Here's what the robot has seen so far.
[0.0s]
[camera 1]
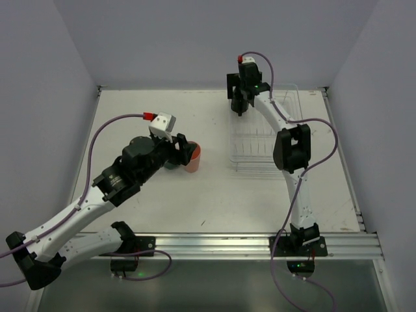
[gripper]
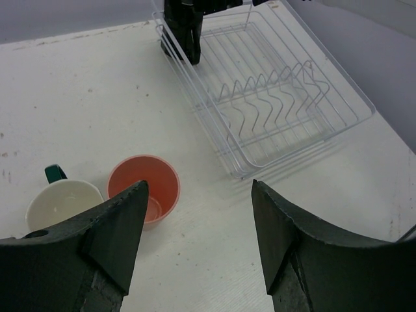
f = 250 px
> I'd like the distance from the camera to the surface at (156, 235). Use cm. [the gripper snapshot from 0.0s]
about 40.4 centimetres
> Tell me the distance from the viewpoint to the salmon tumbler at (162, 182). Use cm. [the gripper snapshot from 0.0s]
about 36.1 centimetres
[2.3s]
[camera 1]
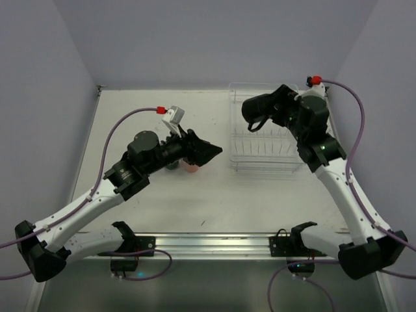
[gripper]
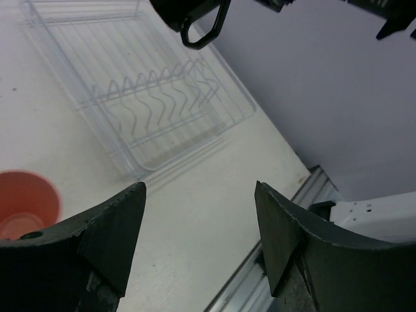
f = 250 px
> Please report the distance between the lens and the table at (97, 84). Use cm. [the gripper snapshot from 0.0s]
about 49.8 centimetres
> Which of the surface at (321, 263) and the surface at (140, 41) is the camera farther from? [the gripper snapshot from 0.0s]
the surface at (140, 41)
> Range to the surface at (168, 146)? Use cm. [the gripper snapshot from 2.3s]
about 53.0 centimetres
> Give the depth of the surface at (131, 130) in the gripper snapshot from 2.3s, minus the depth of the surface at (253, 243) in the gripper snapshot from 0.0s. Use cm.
6.7 centimetres
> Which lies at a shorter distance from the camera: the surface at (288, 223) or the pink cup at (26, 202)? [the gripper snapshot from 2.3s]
the surface at (288, 223)
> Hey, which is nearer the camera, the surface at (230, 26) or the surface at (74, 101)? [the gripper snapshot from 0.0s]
the surface at (74, 101)
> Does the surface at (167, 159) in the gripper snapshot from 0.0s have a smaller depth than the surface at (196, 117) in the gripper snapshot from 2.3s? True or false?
true
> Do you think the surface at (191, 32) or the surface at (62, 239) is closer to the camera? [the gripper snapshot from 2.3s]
the surface at (62, 239)
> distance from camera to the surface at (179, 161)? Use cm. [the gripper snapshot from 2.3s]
about 53.0 centimetres
